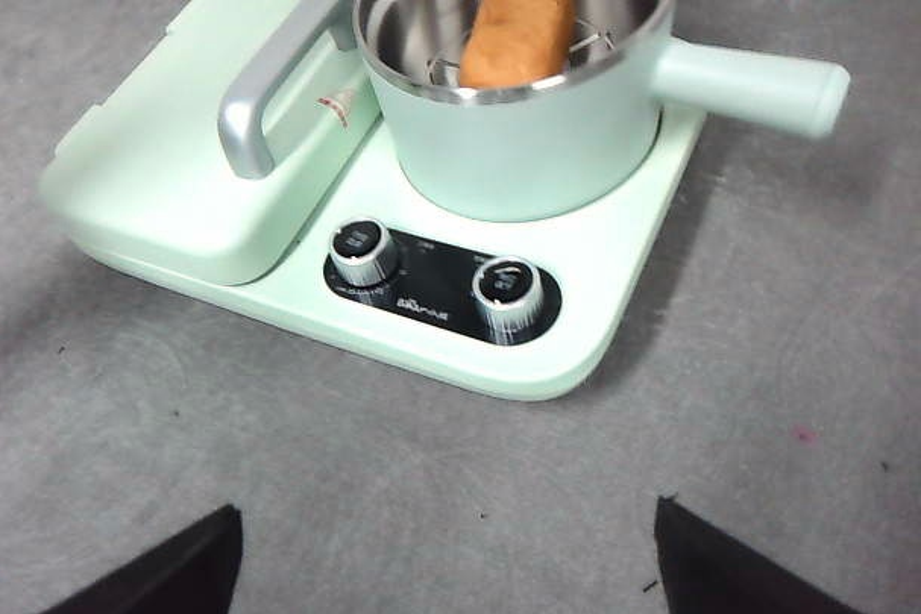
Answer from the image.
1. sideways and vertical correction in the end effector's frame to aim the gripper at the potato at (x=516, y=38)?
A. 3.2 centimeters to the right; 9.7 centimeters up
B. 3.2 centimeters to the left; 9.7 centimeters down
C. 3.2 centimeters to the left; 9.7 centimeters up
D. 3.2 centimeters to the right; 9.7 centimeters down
A. 3.2 centimeters to the right; 9.7 centimeters up
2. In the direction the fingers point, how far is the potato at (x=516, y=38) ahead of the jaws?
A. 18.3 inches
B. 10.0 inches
B. 10.0 inches
